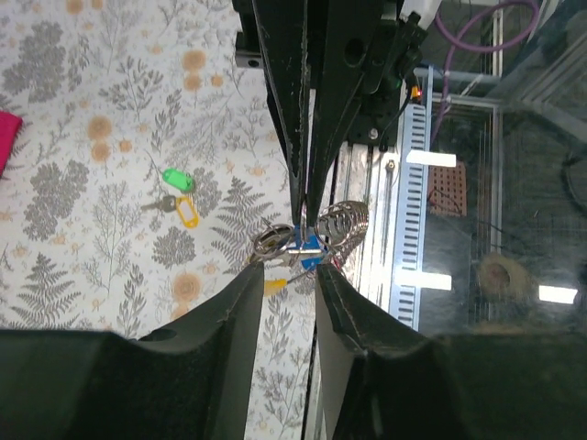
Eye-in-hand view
If a strip of tape covers one side edge of the picture far enough to hide the yellow tag at 273,286 but not the yellow-tagged key at 184,205, which edge is it on: left or right?
Answer: right
Turning the picture 90 degrees anticlockwise into portrait, which half would hold the green-tagged key at 178,179, the top or bottom?
Answer: bottom
Compared with panning right, does panning the camera left carry more or less chance of the yellow-tagged key at 184,205 blocking the middle of the view?
Answer: more
Which would survive longer if the image were gradually cropped from the left: the yellow tag at 273,286 or the green-tagged key at 178,179?
Answer: the yellow tag
With y growing downward, would a filter keeping objects whose y is smaller than the y of the yellow tag at 273,286 keep the green-tagged key at 178,179?
Answer: yes
